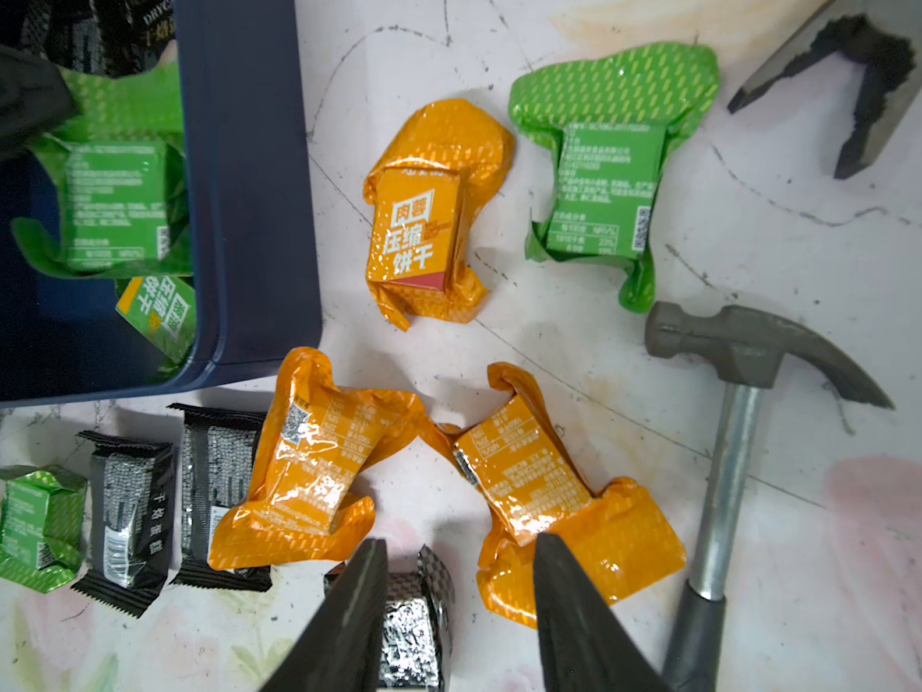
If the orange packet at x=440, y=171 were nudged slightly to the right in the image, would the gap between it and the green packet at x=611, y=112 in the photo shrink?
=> Yes
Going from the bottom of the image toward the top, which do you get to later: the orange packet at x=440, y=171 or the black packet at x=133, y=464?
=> The orange packet
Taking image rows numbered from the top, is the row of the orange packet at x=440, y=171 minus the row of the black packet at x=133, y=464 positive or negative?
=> Negative
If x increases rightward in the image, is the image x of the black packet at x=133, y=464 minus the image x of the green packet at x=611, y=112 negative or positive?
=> Negative
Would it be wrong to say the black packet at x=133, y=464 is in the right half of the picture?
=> Yes
